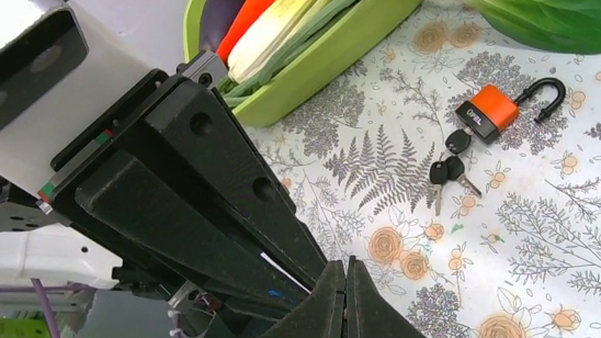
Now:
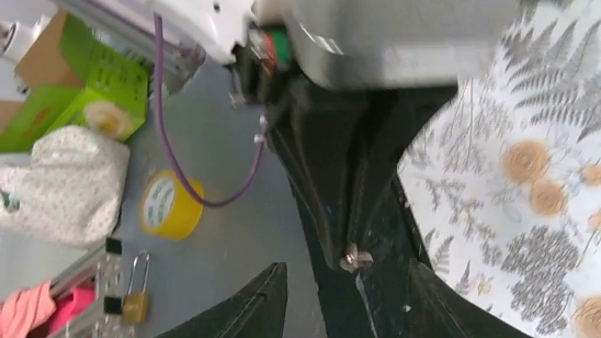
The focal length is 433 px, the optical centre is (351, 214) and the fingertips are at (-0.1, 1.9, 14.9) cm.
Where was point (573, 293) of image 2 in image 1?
[468, 327]
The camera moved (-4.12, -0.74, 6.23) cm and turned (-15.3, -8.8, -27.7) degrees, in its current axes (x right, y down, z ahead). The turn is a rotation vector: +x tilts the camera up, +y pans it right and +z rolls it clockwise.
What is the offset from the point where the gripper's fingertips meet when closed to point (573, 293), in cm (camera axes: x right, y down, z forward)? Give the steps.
Same point in image 1: (468, 327)
Lens distortion: small
With the camera's turn undone = (468, 327) rotated by (15.3, 8.8, 27.7) degrees = (493, 272)
Parallax in x = 493 - 573 = -80 px
Pixels from centre = 493 - 351 = 142 px
Depth = (focal length × move right - pixels from centre × move ahead) / parallax = (433 × (-4.12) - 142 × 6.23) / (-80) = (-1783.96 - 884.66) / (-80) = -2668.62 / (-80) = 33.4 cm
Right of the camera ≈ 17.3 cm
Down from the camera ≈ 6.1 cm
From the fingertips = (right, down, depth) - fingertips = (17.3, 6.1, 33.4) - (-0.1, 1.9, 14.9) = (17.4, 4.2, 18.5) cm
Would the fingertips close on that exact spot? no
